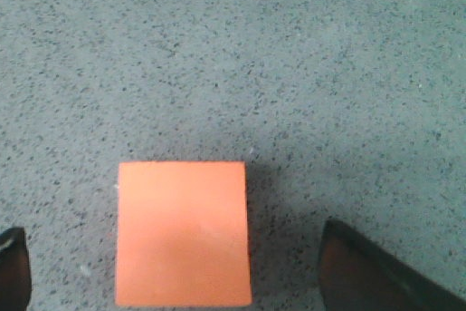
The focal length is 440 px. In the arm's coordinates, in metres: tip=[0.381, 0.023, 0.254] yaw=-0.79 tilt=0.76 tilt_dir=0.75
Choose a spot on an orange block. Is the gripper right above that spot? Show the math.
Orange block: pixel (183, 246)
Spot straight below the gripper: (179, 284)
Error right in the image: about 0.002 m
Error up in the image: about 0.016 m
Image right, in the arm's axes = (cos(yaw), sin(yaw)) = (cos(-0.79), sin(-0.79)) = (0.704, -0.710)
Image up, in the arm's axes = (-sin(yaw), cos(yaw)) = (0.710, 0.704)
Move = error right * image right + error up * image up = 0.002 * (0.704, -0.710) + 0.016 * (0.710, 0.704) = (0.013, 0.010) m
Target = tip + move = (0.381, 0.023) + (0.013, 0.010) = (0.394, 0.033) m
Length of the move = sqrt(0.013^2 + 0.010^2) = 0.016 m
Lined up (within 0.02 m)? 0.016 < 0.02, so yes
